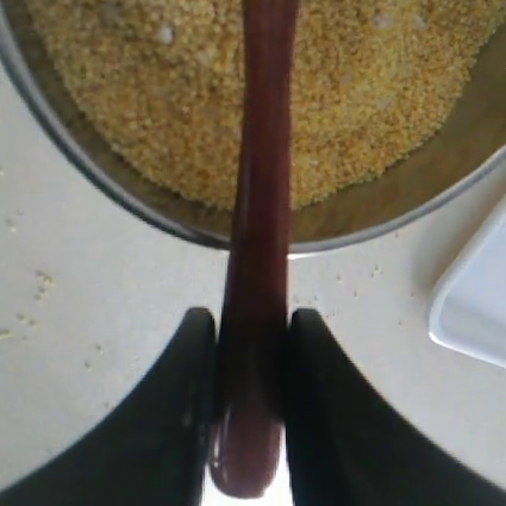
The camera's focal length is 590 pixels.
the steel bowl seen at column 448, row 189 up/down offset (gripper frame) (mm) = up: 24
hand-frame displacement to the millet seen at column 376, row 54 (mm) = right: 29 / up: 55 / forward: 36
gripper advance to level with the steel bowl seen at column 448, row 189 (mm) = 28
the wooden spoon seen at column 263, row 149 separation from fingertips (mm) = 43
